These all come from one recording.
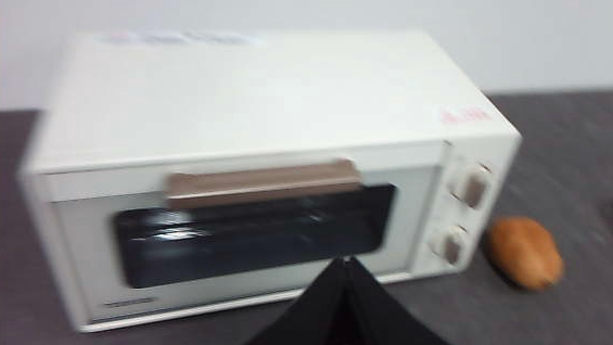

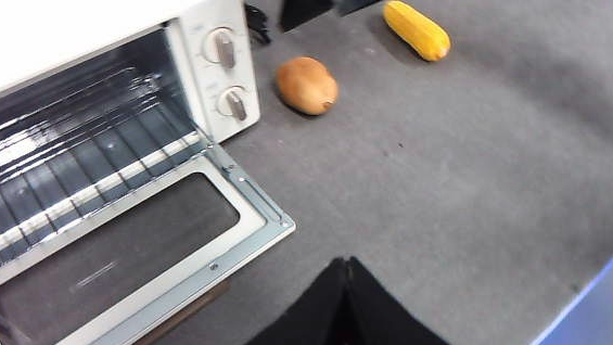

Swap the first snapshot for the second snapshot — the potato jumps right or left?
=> left
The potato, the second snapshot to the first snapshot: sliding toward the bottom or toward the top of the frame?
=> toward the bottom
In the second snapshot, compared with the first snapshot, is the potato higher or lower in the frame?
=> higher
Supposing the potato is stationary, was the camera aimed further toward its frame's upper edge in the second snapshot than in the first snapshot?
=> no
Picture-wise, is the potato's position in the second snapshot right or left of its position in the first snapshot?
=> left
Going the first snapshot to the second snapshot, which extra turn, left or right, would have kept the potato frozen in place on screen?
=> left
